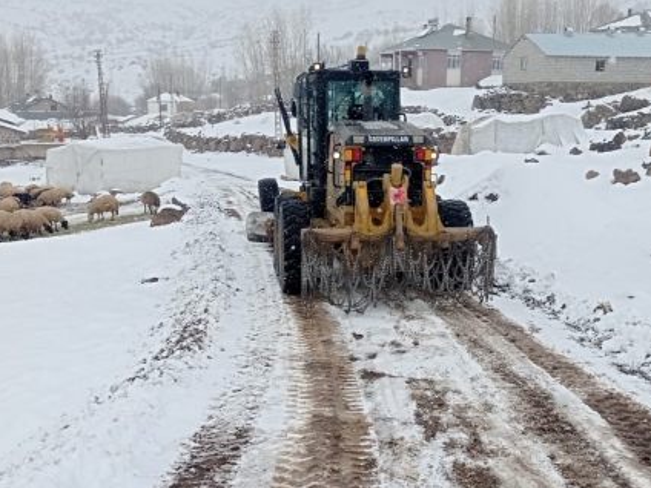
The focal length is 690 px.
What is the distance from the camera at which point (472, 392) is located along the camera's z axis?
6114 mm

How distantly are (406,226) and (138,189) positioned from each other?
28070 millimetres

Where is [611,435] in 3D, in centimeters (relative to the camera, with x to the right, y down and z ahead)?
(218, 145, 523)

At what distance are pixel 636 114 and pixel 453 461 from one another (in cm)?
3191

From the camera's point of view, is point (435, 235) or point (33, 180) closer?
point (435, 235)

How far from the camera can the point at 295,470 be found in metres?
4.80

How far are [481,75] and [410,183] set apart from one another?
51570mm

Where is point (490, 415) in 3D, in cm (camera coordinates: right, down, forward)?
(135, 139, 563)

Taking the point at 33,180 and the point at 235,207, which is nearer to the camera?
the point at 235,207

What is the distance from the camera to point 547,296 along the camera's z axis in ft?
30.6

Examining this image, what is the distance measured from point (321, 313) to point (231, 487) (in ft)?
14.0

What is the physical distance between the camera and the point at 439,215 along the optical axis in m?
9.77

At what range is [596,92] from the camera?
45.7m

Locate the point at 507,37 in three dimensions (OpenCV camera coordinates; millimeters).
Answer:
(20940, -23746, 78530)

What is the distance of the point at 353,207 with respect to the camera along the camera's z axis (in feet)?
30.0

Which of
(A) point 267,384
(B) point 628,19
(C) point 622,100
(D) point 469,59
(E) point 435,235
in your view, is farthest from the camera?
(B) point 628,19

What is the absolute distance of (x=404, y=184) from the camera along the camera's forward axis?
8.72 m

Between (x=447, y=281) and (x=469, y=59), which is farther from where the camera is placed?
(x=469, y=59)

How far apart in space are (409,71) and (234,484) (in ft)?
26.7

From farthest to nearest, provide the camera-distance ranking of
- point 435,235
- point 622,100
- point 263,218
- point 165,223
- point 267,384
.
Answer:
1. point 622,100
2. point 165,223
3. point 263,218
4. point 435,235
5. point 267,384

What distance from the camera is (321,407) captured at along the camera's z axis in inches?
231

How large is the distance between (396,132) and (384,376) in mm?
3892

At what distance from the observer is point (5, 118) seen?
5962 centimetres
